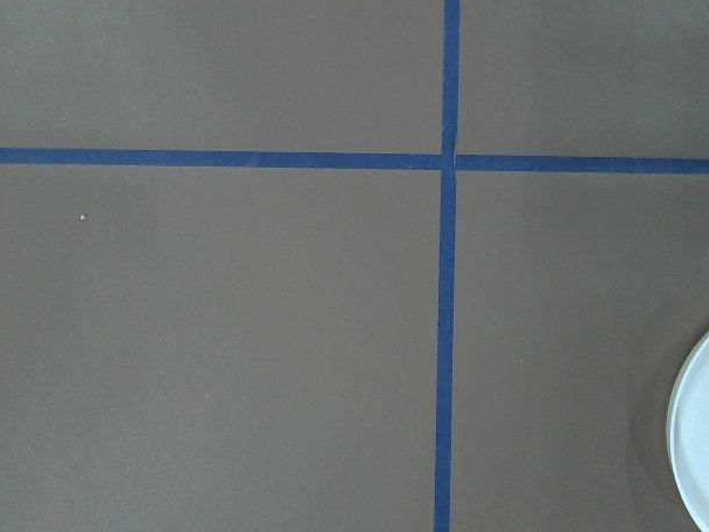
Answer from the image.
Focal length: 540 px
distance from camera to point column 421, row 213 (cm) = 35.0
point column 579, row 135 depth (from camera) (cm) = 34.8
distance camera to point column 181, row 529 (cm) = 35.5
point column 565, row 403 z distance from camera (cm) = 35.0
